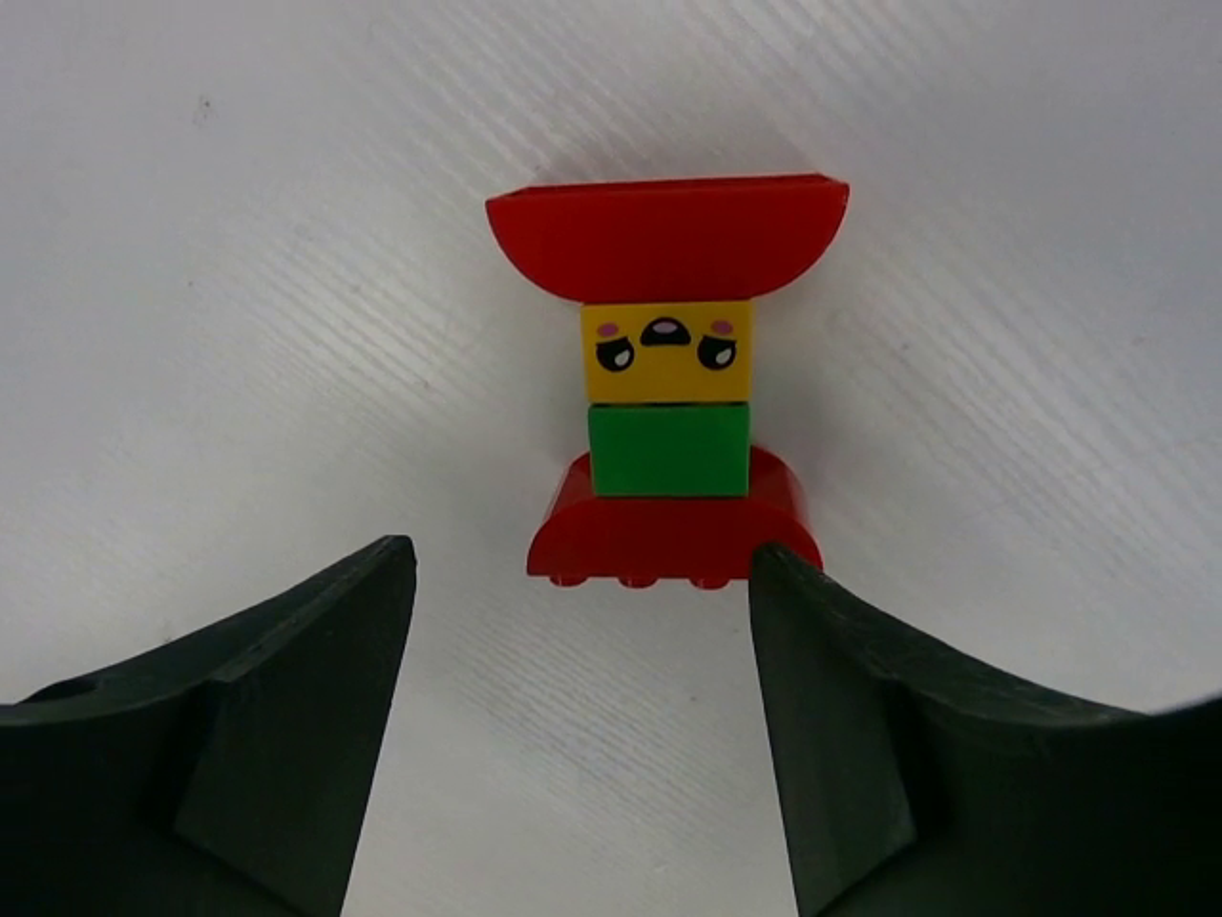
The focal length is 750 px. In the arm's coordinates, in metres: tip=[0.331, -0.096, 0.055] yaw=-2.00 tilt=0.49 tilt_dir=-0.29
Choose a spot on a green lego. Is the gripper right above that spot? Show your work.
Green lego: at (652, 449)
Where the gripper would land: (580, 536)
Gap right in the picture ≈ 0.015 m
Gap up in the picture ≈ 0.020 m
Picture right, in the arm's axes = (cos(yaw), sin(yaw)) = (cos(-2.00), sin(-2.00)) = (-0.416, -0.909)
Picture up, in the arm's axes = (-sin(yaw), cos(yaw)) = (0.909, -0.416)
Move = gap right × picture right + gap up × picture up = 0.015 × (-0.416, -0.909) + 0.020 × (0.909, -0.416) = (0.012, -0.022) m
Target = tip + move = (0.331, -0.096) + (0.012, -0.022) = (0.343, -0.118) m
Length of the move = √(0.012² + (-0.022)²) = 0.025 m
Lined up (within 0.02 m)? 0.025 ≥ 0.02, so no
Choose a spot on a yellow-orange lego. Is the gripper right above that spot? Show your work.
Yellow-orange lego: at (652, 352)
Where the gripper would land: (580, 536)
Gap right in the picture ≈ 0.015 m
Gap up in the picture ≈ 0.040 m
Picture right, in the arm's axes = (cos(yaw), sin(yaw)) = (cos(-2.00), sin(-2.00)) = (-0.416, -0.909)
Picture up, in the arm's axes = (-sin(yaw), cos(yaw)) = (0.909, -0.416)
Move = gap right × picture right + gap up × picture up = 0.015 × (-0.416, -0.909) + 0.040 × (0.909, -0.416) = (0.030, -0.030) m
Target = tip + move = (0.331, -0.096) + (0.030, -0.030) = (0.361, -0.126) m
Length of the move = √(0.030² + (-0.030)²) = 0.042 m
Lined up (within 0.02 m)? 0.042 ≥ 0.02, so no
